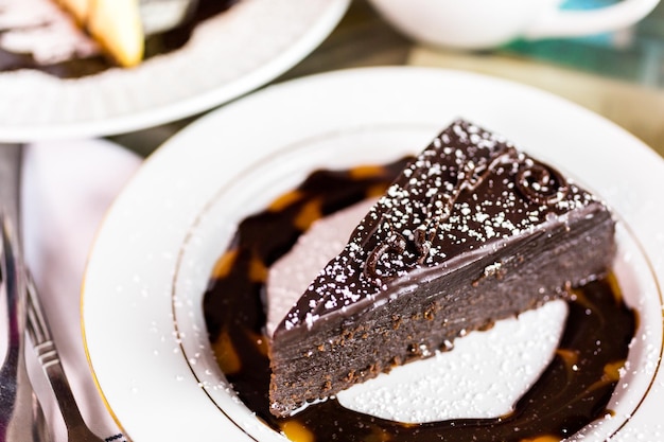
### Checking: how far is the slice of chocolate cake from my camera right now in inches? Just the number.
12.6

